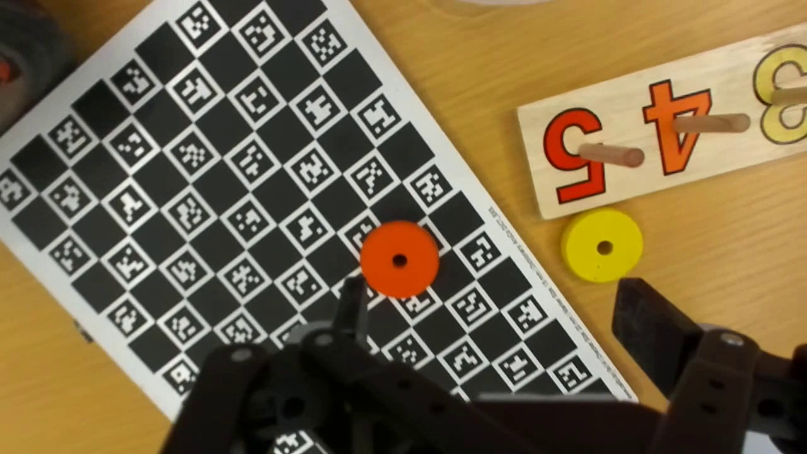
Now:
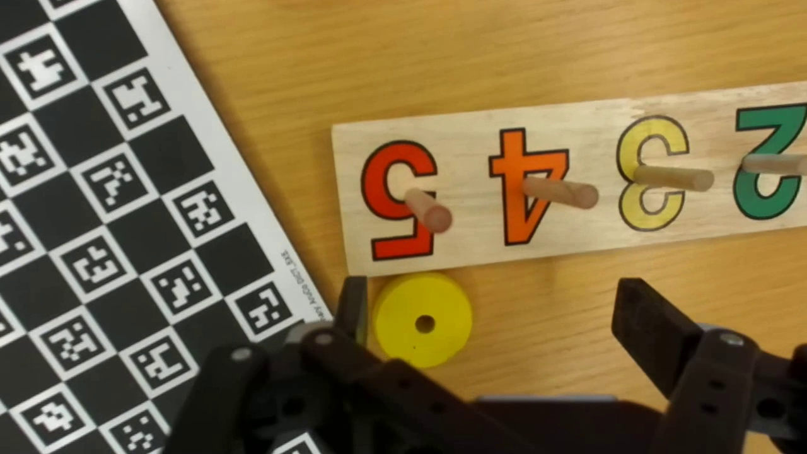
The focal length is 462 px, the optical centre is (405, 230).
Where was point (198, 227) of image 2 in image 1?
[428, 199]
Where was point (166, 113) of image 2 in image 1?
[398, 122]
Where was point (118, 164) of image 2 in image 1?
[372, 164]
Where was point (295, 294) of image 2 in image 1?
[501, 238]
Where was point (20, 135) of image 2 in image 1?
[311, 156]
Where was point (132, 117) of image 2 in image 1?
[377, 130]
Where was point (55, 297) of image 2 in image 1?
[344, 262]
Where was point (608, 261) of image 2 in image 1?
[755, 175]
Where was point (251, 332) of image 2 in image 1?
[474, 270]
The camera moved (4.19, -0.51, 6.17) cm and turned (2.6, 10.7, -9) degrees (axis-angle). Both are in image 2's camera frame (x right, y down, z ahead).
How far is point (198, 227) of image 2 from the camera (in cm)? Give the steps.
In image 1: (428, 199)
Lens distortion: small
Without the rotation = (428, 199) rotated by (-2.6, -10.7, 9) degrees = (345, 217)
Shift in x = 345 - 198 = 147 px
Pixels from centre = 345 - 405 = -60 px
Depth = (focal length · move right - pixels from centre · move ahead) / shift = (462 · 4.19 - (-60) · 6.17) / 147 = (1935.78 - (-370.2)) / 147 = 2305.98 / 147 = 15.7 cm
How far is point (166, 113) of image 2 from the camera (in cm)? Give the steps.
In image 1: (398, 122)
Lens distortion: small
Without the rotation = (398, 122) rotated by (-2.6, -10.7, 9) degrees = (327, 136)
Shift in x = 327 - 166 = 161 px
Pixels from centre = 327 - 405 = -78 px
Depth = (focal length · move right - pixels from centre · move ahead) / shift = (462 · 4.19 - (-78) · 6.17) / 161 = (1935.78 - (-481.26)) / 161 = 2417.04 / 161 = 15.0 cm
